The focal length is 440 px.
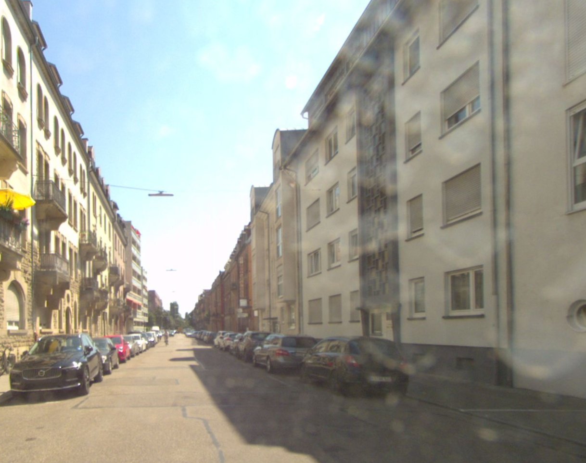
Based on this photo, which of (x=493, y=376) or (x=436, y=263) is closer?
(x=493, y=376)

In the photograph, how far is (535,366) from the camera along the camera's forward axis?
38.3 ft

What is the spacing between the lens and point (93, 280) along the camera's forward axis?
29717 mm

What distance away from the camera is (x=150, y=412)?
8.07m

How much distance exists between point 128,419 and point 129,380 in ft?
21.5

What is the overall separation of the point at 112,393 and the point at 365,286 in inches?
484

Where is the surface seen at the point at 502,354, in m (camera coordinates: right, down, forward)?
(5.14, 3.26, 12.66)

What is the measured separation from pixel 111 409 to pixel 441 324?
10684 millimetres

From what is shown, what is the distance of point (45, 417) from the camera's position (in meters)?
7.51

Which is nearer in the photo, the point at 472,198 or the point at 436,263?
the point at 472,198

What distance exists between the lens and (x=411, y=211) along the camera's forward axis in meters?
17.6

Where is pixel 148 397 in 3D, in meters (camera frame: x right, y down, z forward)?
(-3.62, 4.10, 10.10)

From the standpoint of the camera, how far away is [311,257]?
27952mm

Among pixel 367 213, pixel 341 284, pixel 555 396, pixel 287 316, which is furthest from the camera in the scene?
pixel 287 316

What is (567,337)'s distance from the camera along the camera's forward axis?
11019 mm

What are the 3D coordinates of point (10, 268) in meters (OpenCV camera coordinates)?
(-10.12, 1.07, 13.95)

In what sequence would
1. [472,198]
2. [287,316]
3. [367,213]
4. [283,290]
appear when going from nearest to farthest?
[472,198] → [367,213] → [283,290] → [287,316]

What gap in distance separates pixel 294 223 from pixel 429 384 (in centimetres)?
1847

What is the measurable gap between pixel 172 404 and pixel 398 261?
10943mm

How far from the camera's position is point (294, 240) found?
30.8 metres

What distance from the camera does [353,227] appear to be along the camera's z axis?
2198cm

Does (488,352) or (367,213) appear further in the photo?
(367,213)

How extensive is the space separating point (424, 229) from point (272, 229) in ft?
77.1
